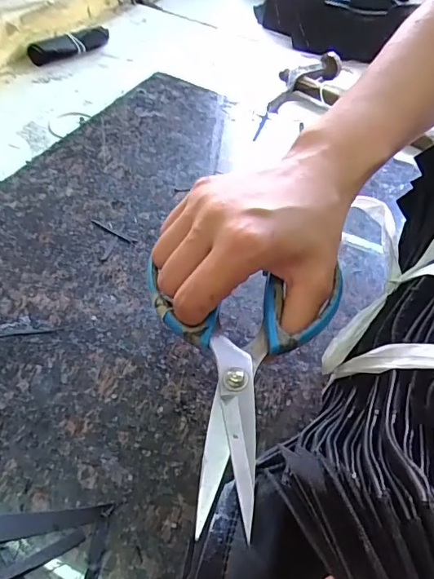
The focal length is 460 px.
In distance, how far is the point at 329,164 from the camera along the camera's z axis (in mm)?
275

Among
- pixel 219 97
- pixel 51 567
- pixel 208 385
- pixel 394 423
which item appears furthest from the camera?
pixel 219 97

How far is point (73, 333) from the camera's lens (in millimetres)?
319

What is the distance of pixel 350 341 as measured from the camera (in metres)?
0.257

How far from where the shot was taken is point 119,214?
39.5 centimetres

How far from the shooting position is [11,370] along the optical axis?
0.298 meters

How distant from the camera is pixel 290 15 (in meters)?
0.721

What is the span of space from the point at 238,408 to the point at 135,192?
25.0 centimetres

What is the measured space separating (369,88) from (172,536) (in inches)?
11.29

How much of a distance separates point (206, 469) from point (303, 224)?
139 mm

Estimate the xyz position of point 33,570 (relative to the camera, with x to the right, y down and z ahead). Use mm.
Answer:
(-91, 139, 230)

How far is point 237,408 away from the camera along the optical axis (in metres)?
0.231

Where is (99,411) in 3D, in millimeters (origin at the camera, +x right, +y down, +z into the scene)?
(-73, 75, 287)

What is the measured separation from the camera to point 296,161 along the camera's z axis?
0.280 metres

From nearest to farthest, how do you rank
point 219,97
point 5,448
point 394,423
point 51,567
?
point 394,423
point 51,567
point 5,448
point 219,97

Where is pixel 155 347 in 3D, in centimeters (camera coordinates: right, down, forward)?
(-4.2, 4.0, 31.9)

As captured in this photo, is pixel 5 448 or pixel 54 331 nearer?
pixel 5 448

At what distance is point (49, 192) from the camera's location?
1.326 ft

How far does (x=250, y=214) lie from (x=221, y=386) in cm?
9.3

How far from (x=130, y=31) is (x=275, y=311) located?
0.578m

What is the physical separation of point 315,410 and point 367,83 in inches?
8.29

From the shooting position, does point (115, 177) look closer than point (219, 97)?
Yes

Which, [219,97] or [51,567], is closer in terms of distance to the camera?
[51,567]
